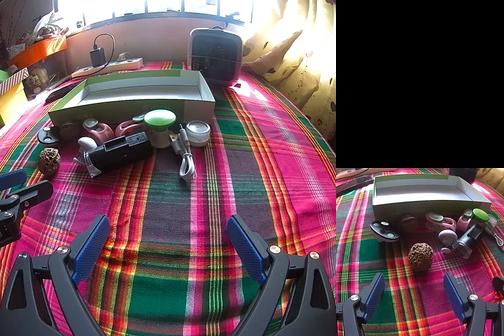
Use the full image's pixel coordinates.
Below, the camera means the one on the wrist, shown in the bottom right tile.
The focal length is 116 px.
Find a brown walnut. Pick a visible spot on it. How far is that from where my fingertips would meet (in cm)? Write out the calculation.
Where the fingertips would meet: at (413, 275), depth ≈ 13.1 cm
Brown walnut: at (421, 257), depth ≈ 11.4 cm
Ahead = object depth − fingertip depth = 11.4 − 13.1 = -1.7 cm
Right of the fingertips ≈ 0.8 cm
Down from the fingertips ≈ -2.3 cm
Total distance = √(ahead² + right² + down²) = √((-1.7)² + 0.8² + (-2.3)²) = 3.0 cm
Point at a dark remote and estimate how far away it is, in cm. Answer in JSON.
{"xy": [349, 186], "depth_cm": 25.9}
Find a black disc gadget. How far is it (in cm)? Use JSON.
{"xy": [384, 231], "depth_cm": 14.2}
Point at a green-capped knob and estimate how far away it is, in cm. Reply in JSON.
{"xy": [481, 214], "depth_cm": 16.6}
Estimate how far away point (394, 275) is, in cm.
12.7
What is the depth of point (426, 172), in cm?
39.6
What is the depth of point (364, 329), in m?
0.084
